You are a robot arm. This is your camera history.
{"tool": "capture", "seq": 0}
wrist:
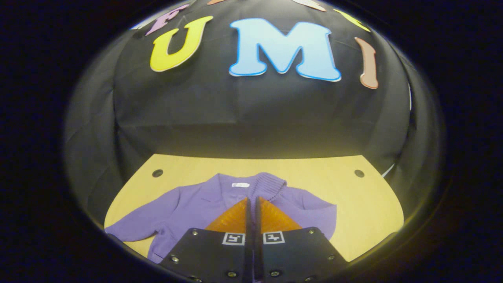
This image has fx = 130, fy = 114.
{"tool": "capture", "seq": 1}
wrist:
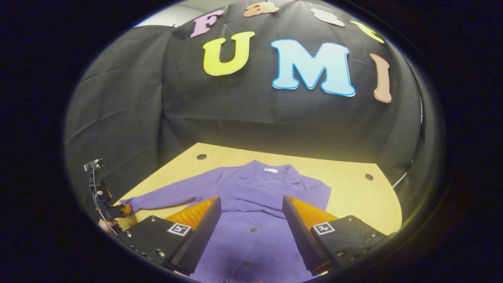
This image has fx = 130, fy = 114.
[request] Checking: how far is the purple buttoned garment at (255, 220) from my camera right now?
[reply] 10.5 inches
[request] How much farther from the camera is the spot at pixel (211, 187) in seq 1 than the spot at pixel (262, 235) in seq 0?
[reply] 13.1 inches
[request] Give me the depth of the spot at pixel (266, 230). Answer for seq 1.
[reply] 9.4 inches
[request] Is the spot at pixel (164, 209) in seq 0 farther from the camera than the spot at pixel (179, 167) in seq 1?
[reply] no
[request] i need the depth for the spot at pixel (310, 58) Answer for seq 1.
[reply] 14.0 inches
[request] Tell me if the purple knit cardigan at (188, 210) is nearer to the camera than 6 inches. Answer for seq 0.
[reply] no
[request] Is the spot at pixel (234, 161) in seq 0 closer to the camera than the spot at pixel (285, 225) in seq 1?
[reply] no
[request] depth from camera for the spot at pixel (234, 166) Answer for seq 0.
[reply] 18.5 inches
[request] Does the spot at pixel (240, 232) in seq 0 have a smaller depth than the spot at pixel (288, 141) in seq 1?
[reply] yes
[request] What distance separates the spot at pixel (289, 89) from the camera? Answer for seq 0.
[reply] 13.5 inches
